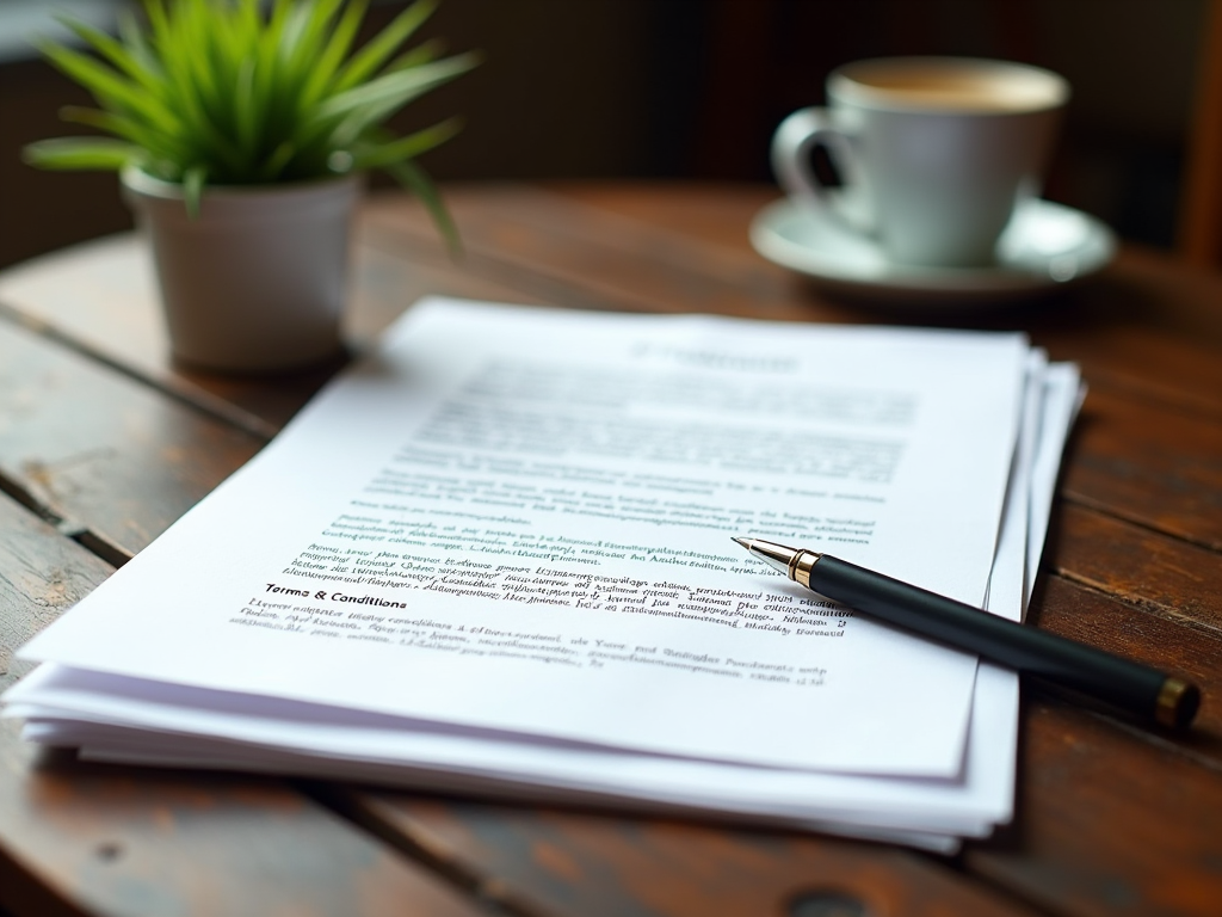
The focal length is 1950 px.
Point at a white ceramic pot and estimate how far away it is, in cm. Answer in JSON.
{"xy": [250, 269], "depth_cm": 67.9}
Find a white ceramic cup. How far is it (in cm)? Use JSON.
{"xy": [926, 153], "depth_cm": 75.4}
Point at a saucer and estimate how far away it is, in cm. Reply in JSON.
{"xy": [868, 270], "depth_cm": 78.1}
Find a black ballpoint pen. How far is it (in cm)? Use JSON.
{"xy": [987, 633], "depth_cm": 52.0}
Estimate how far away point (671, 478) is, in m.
0.61
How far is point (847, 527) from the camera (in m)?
0.58
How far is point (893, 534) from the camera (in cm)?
57.7
